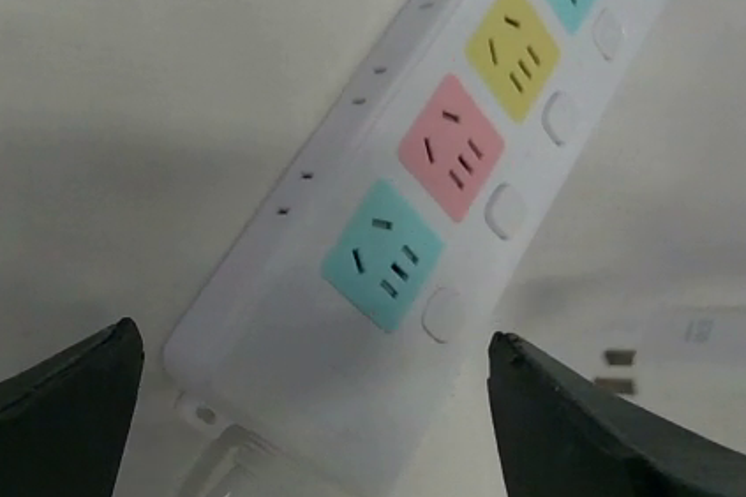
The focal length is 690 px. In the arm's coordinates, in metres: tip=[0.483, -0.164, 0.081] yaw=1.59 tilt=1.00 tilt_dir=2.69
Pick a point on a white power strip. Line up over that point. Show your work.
White power strip: pixel (325, 342)
Spot straight below the gripper: (236, 327)
Offset right in the picture ≈ 0.027 m
Offset up in the picture ≈ -0.006 m
Picture right, in the arm's axes = (cos(yaw), sin(yaw)) = (cos(1.59), sin(1.59)) = (-0.019, 1.000)
Picture up, in the arm's axes = (-sin(yaw), cos(yaw)) = (-1.000, -0.019)
Move = offset right × picture right + offset up × picture up = 0.027 × (-0.019, 1.000) + (-0.006) × (-1.000, -0.019) = (0.005, 0.027) m
Target = tip + move = (0.483, -0.164) + (0.005, 0.027) = (0.488, -0.137) m
Length of the move = √(0.005² + 0.027²) = 0.027 m
Lined up to begin with (within 0.02 m)? 0.027 ≥ 0.02, so no
